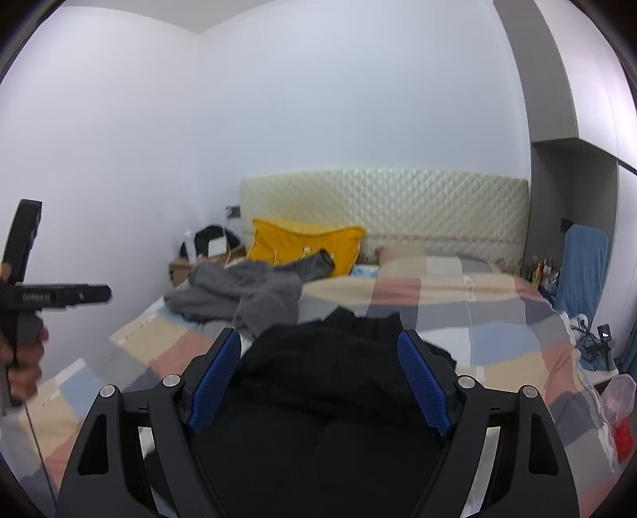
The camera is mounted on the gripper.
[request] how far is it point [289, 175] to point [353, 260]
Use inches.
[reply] ~24.2 inches
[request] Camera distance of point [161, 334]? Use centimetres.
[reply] ~75.0 centimetres
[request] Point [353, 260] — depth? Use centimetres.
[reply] ~119.4 centimetres
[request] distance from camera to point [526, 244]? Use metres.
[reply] ~0.998 metres
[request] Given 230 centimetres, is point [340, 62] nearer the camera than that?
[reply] Yep
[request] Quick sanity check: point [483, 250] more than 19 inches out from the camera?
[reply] Yep
